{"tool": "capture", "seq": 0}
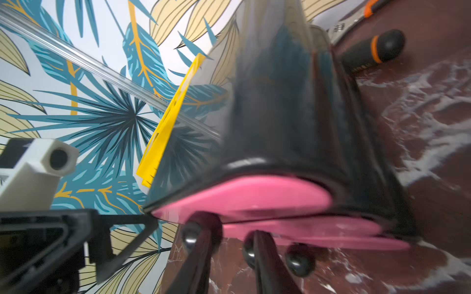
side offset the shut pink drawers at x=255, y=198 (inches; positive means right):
+0.4
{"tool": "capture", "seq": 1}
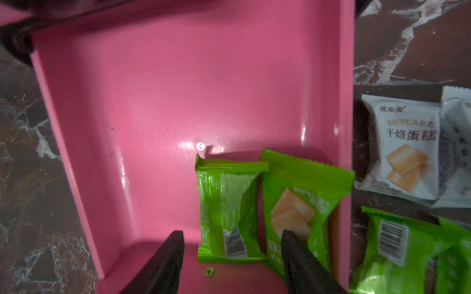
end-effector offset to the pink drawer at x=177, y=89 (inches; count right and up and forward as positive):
(-1.5, +2.7, +2.3)
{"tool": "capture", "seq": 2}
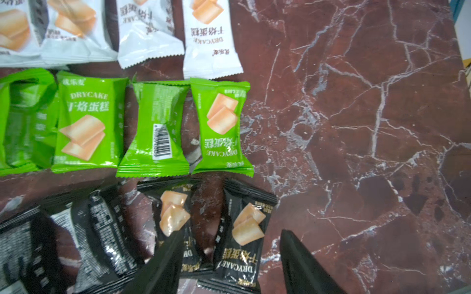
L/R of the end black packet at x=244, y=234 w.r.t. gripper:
right
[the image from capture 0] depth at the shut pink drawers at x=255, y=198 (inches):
3.1
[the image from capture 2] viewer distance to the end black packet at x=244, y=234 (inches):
5.6
